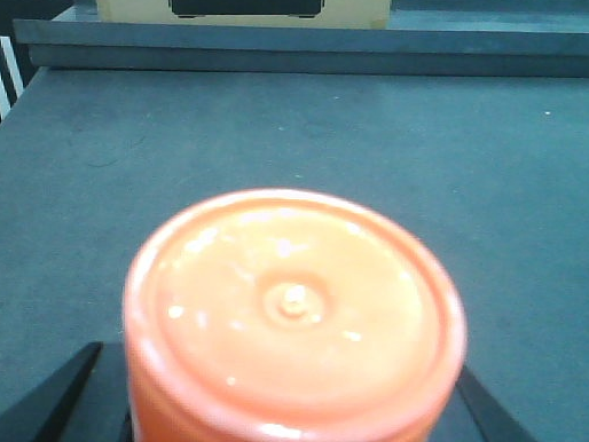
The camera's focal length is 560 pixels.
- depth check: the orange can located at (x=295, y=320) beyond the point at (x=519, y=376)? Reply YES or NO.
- NO
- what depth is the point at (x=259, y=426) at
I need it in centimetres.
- approximately 7.2cm
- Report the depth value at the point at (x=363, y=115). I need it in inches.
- approximately 32.2in
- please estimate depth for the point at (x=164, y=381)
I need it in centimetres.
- approximately 7.3cm
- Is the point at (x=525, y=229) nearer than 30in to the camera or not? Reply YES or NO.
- YES
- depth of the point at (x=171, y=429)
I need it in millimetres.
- approximately 75mm
